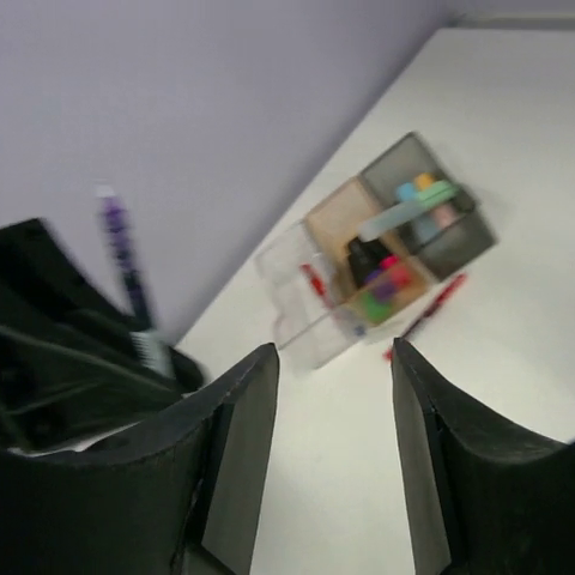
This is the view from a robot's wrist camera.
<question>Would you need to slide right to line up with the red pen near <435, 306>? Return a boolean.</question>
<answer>True</answer>
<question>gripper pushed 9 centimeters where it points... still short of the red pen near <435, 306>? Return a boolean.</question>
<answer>True</answer>
